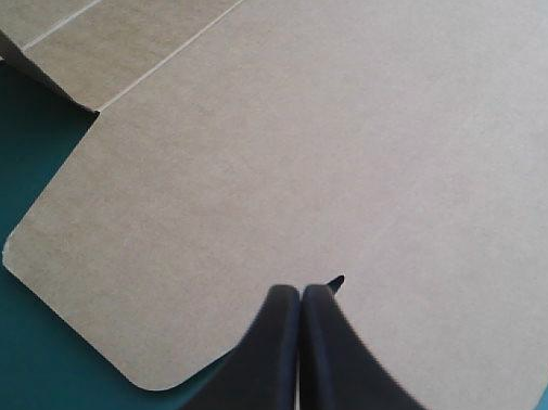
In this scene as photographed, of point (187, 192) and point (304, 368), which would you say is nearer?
point (304, 368)

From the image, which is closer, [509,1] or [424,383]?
[424,383]

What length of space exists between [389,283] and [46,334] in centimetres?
16.7

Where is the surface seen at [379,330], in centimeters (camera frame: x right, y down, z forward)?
(5.0, 5.9, 25.6)

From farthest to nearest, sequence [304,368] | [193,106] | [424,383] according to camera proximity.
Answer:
[193,106], [424,383], [304,368]

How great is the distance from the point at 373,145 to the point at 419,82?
0.203 feet

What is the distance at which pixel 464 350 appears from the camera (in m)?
0.250

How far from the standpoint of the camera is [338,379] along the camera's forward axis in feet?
0.269

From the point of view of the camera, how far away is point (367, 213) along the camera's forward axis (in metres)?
0.291

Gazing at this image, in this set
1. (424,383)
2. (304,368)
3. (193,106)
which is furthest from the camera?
(193,106)

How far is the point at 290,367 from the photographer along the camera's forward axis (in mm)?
87

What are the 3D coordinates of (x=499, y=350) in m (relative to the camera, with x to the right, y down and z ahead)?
(0.104, 0.067, 0.249)

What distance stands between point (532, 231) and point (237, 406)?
0.252 metres

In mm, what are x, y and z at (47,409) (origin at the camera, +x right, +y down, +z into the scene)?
(-99, 90, 246)

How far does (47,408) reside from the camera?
24.6 centimetres

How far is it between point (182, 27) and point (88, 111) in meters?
0.092

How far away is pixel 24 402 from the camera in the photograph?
0.247 meters

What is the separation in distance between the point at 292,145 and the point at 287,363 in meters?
0.237

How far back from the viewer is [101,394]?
0.248 m

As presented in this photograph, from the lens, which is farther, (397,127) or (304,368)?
(397,127)

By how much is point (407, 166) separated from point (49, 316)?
20.4 centimetres

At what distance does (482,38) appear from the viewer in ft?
1.179

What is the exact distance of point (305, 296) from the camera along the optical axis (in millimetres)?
112
